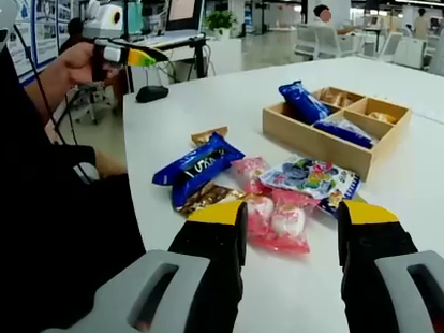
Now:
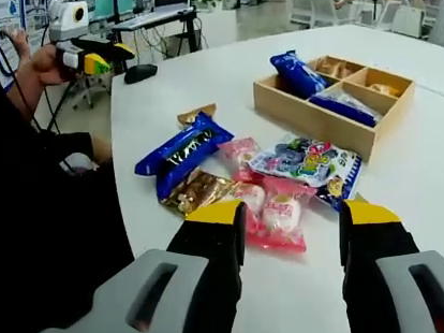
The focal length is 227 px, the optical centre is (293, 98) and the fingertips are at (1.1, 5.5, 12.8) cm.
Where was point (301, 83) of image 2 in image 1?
[306, 110]
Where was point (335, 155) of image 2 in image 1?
[336, 173]
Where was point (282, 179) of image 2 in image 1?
[289, 192]
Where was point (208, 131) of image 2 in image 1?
[221, 150]
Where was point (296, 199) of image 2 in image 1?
[301, 208]
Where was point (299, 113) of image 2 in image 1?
[304, 137]
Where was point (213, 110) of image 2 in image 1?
[225, 131]
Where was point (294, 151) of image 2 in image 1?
[299, 170]
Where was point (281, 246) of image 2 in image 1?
[287, 248]
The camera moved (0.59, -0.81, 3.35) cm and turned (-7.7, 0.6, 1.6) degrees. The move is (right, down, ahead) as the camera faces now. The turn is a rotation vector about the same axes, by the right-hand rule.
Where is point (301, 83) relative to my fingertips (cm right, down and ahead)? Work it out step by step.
Same point in image 1: (306, 110)
Lens distortion: small
With the camera's turn undone = (306, 110) rotated by (7.7, -0.6, -1.6) degrees = (304, 79)
Parallax in y = 79 - 83 = -4 px, too small to triangulate
Depth by eye ≈ 35.1 cm
Right of the camera = (x - centre x) × depth / focal length = (301 - 293) × 35.1 / 227 = 1.2 cm
Down from the camera = (y - centre y) × depth / focal length = (83 - 98) × 35.1 / 227 = -2.3 cm
Offset = (right, down, depth) - fingertips = (1.2, -2.3, 35.1) - (1.1, 5.5, 12.8) = (0.1, -7.8, 22.3) cm
Is that point where the fingertips would close? no
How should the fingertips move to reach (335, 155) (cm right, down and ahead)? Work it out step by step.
Same point in image 1: (336, 173)
Lens distortion: too large to triangulate
Depth by eye ≈ 22.8 cm
Right of the camera ≈ 4.4 cm
Down from the camera ≈ 5.9 cm
Offset = (right, down, depth) - fingertips = (4.4, 5.9, 22.8) - (1.1, 5.5, 12.8) = (3.3, 0.4, 10.0) cm
Is that point where the fingertips would close? no
